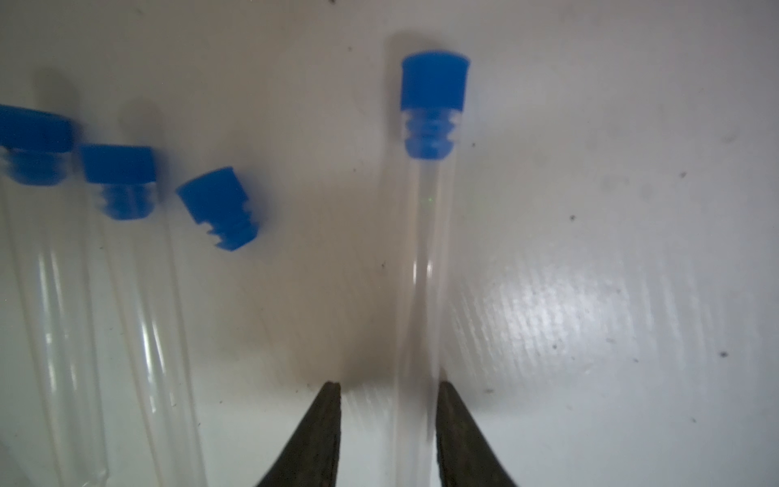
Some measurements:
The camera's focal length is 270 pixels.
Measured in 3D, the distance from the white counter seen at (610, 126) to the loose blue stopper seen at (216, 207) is 10.7 cm.
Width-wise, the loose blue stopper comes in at 1.6 cm.
